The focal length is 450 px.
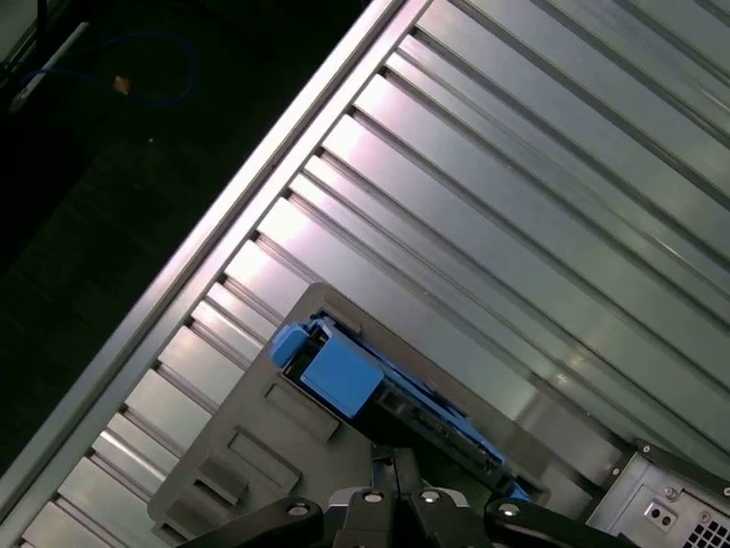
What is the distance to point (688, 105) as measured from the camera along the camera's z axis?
345mm

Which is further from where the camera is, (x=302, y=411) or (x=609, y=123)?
(x=609, y=123)

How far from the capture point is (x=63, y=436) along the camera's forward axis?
32.7 cm

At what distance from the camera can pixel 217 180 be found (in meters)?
1.159

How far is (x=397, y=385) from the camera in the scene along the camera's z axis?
0.193 metres

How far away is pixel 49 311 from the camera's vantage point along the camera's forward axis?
1140 millimetres

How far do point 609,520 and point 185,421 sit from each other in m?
0.313

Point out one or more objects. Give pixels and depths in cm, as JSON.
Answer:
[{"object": "disk", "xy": [376, 394], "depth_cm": 17.8}]

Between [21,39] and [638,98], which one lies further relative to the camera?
[21,39]

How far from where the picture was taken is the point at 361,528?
0.093 metres

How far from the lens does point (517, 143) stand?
0.343 meters

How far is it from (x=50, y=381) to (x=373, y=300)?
116.6cm

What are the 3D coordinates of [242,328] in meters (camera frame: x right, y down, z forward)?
(-0.091, 0.036, 0.333)

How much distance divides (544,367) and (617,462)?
9.0 centimetres

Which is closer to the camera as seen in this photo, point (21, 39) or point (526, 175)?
point (526, 175)

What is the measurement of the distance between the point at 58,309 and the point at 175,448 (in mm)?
1040

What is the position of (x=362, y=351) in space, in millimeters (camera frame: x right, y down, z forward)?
(-1, 29, 185)

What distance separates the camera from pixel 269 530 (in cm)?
9.4
